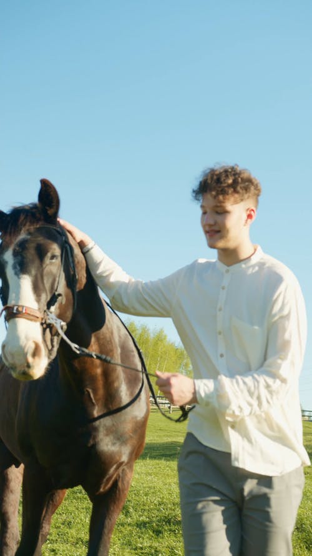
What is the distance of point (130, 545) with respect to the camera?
6516mm

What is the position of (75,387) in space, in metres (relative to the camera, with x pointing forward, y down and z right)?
(4.39, 0.76, -0.56)

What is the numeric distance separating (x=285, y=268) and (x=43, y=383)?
2.39 m

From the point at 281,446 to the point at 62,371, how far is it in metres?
2.00

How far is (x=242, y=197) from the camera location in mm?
3004

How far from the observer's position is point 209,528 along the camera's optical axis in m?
2.75

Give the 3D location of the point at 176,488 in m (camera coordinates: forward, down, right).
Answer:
(10.35, 3.44, 0.34)

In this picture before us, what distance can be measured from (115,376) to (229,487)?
5.89 feet

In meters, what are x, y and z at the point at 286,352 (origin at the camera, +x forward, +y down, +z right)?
(2.76, 0.32, 0.57)

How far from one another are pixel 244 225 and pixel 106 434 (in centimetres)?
211

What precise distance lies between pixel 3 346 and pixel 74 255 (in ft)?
3.35

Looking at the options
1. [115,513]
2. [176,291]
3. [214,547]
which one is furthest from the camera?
[115,513]

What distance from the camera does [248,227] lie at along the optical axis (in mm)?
3098

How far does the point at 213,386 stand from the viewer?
268 centimetres

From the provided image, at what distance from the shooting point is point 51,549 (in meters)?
6.48

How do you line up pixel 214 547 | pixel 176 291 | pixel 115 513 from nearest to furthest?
pixel 214 547 < pixel 176 291 < pixel 115 513

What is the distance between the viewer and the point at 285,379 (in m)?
2.73

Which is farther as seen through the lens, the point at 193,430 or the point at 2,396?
the point at 2,396

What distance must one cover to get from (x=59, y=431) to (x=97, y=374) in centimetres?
49

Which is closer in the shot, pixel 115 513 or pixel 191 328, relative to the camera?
pixel 191 328

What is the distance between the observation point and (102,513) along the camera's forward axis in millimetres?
4465

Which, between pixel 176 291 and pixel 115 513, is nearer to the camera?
pixel 176 291

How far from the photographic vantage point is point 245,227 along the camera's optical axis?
308 cm
